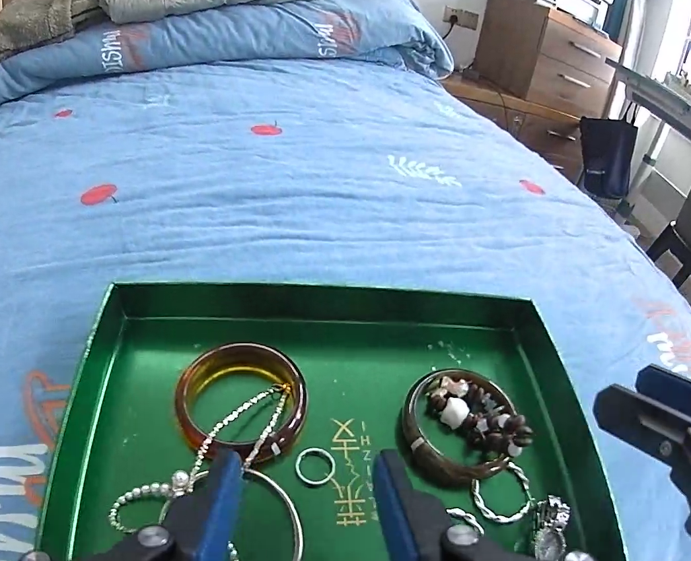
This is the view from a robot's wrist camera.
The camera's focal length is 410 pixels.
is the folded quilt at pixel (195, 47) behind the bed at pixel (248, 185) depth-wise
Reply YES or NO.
YES.
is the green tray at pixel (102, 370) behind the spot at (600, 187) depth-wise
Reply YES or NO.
NO.
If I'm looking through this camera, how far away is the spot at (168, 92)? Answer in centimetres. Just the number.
67.4
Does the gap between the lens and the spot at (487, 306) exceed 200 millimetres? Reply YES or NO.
YES.
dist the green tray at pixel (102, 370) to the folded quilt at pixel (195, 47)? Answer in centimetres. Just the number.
92.9
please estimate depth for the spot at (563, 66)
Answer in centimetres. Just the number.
130.3
